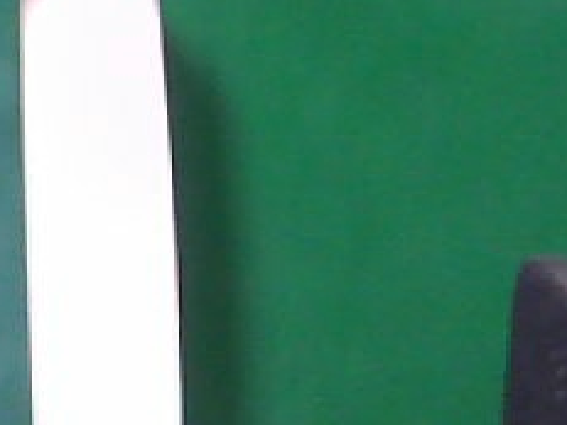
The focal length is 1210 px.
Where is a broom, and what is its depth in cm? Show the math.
Pixel: (94, 246)
Edge pixels: (28, 321), (180, 316)
Apparent size = sqrt((180 - 28)**2 + (321 - 316)**2) = 152 px
Physical size ~ 3.9 cm
Depth = focal length * physical size / apparent size = 1210 * 3.9 / 152 = 31.0 cm
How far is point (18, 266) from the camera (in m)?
0.37
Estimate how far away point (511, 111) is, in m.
0.39
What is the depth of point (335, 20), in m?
0.39
